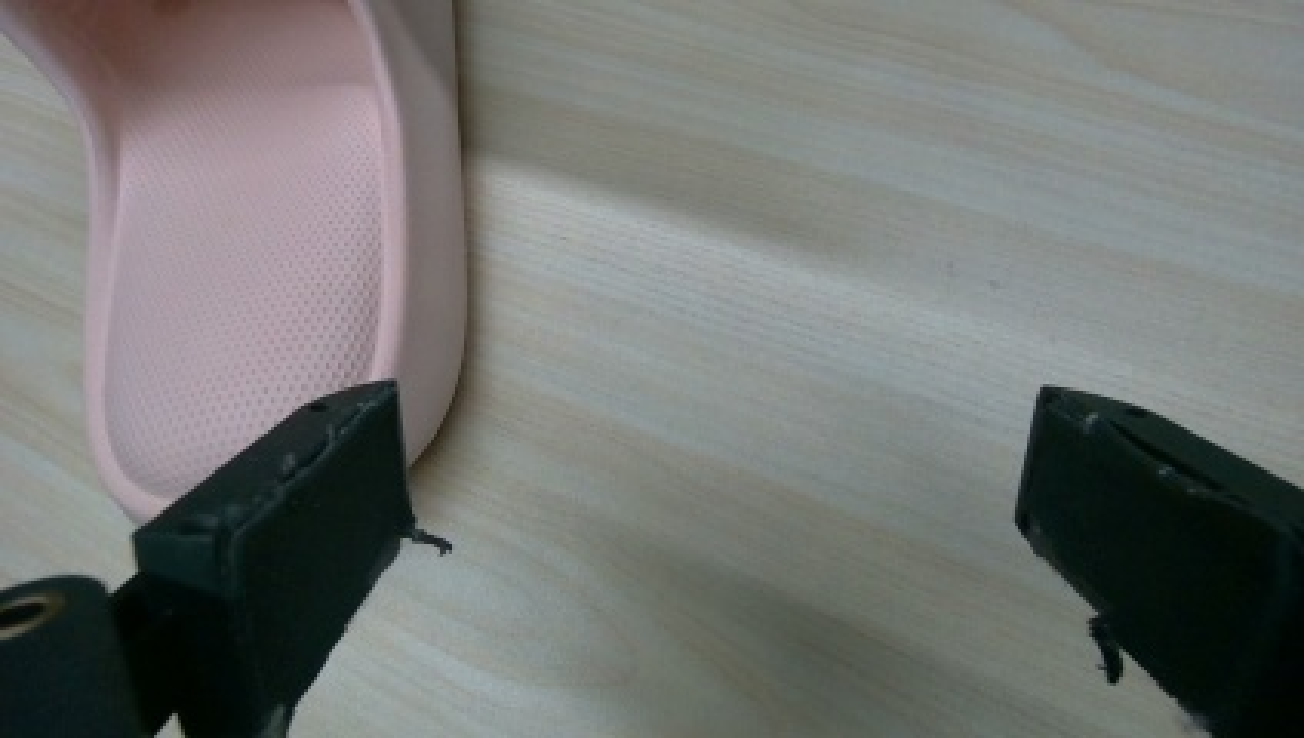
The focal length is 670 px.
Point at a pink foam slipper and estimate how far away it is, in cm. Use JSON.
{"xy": [266, 109], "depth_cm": 17.2}
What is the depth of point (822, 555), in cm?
14.3
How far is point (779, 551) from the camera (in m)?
0.144
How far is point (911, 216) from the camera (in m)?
0.166
